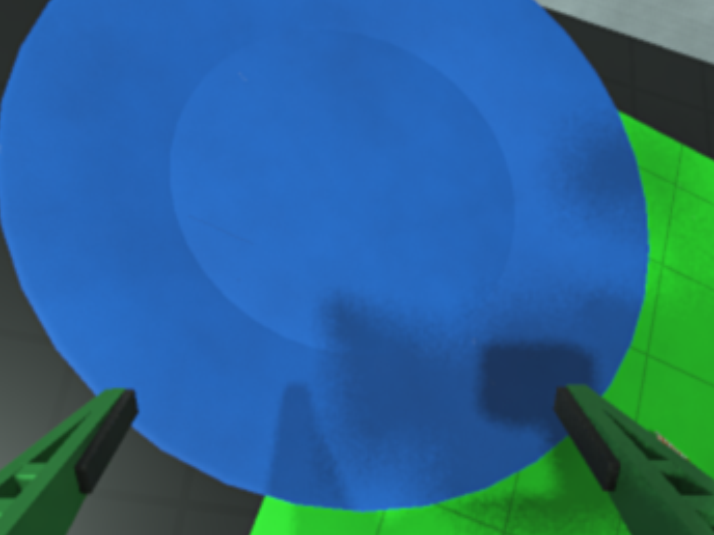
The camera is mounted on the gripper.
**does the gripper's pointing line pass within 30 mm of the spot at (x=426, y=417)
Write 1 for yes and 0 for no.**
0

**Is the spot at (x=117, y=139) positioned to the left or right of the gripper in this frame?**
left

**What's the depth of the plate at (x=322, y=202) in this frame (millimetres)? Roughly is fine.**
approx. 231 mm

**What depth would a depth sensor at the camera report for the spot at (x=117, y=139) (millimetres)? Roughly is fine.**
approx. 211 mm

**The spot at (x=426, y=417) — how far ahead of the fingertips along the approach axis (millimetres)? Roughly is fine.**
approx. 83 mm

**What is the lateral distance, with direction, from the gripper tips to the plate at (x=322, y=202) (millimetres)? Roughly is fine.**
8 mm to the left

